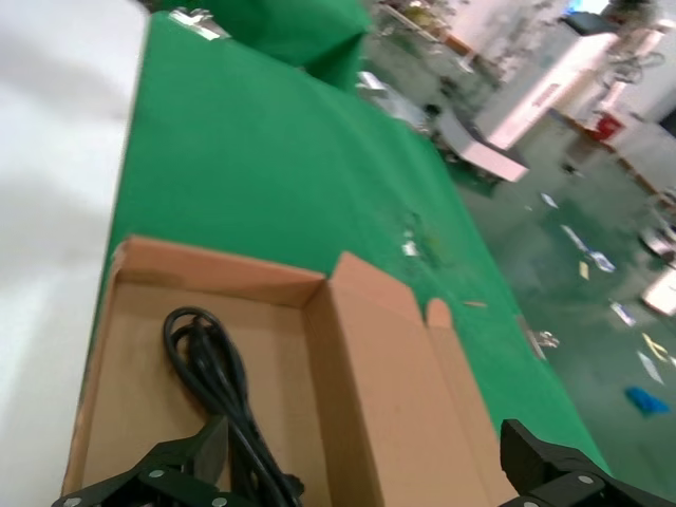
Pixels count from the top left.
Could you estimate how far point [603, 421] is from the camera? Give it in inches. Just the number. 79.1
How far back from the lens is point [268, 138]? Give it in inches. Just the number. 23.5
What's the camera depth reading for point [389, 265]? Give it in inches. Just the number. 22.0
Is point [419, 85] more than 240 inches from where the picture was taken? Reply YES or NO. NO
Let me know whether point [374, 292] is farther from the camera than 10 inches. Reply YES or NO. YES
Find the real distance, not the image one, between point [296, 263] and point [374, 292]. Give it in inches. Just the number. 3.7
